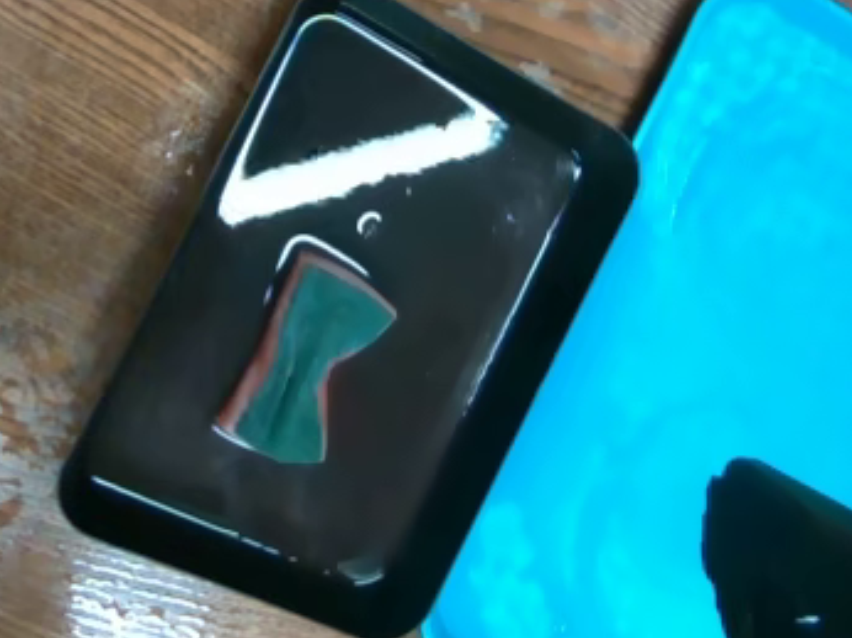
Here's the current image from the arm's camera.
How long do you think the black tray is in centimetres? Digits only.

29.0

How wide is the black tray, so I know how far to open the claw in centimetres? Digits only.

19.6

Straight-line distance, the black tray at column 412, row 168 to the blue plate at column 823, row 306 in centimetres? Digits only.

26.2

